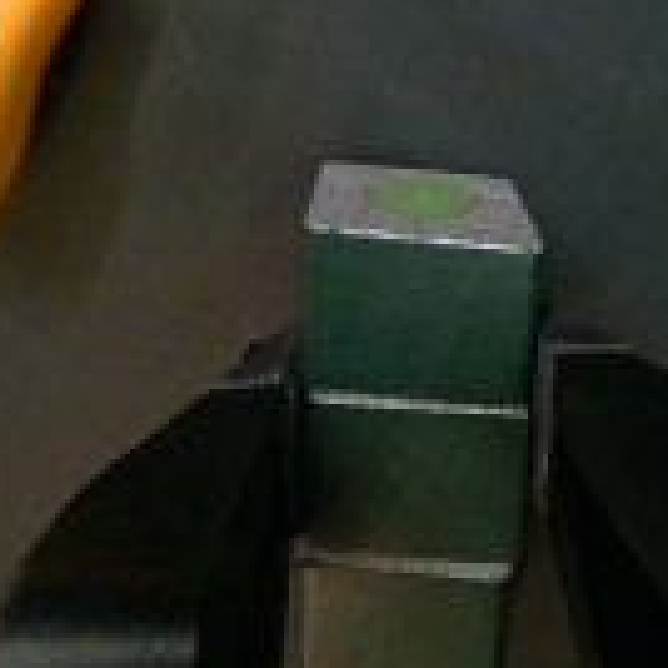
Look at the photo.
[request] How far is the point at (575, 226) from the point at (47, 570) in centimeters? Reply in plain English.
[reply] It's about 10.1 centimeters.
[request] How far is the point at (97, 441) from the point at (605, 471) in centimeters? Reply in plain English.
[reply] It's about 11.1 centimeters.
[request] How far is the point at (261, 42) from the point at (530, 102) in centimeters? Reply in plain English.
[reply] It's about 5.0 centimeters.
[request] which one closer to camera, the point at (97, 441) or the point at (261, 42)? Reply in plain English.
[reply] The point at (261, 42) is in front.
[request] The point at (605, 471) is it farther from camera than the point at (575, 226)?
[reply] no
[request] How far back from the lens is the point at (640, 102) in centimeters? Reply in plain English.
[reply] Approximately 13.3 centimeters.
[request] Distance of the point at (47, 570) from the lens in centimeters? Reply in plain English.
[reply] It's 7.7 centimeters away.
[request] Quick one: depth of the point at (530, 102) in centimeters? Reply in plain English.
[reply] About 13.7 centimeters.
